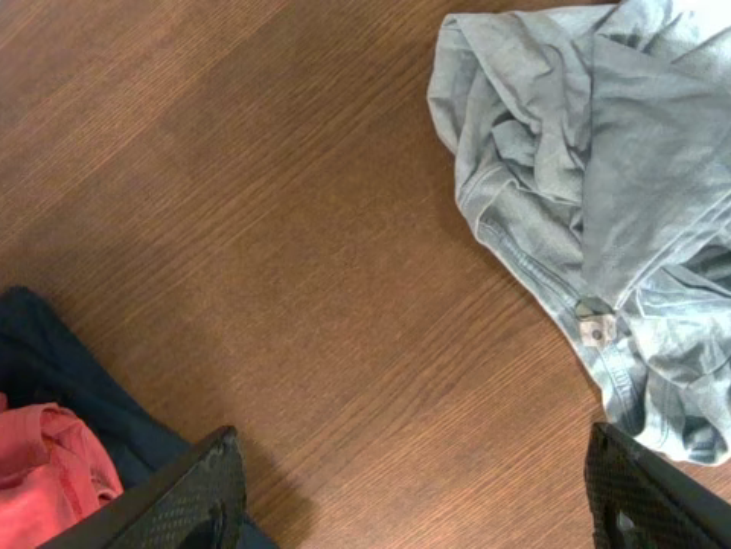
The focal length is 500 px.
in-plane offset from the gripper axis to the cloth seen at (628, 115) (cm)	12.3 right, 3.0 up
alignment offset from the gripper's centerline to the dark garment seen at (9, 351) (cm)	26.7 left, 11.3 down
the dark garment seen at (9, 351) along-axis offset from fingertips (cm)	19.4
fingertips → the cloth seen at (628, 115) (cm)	26.2
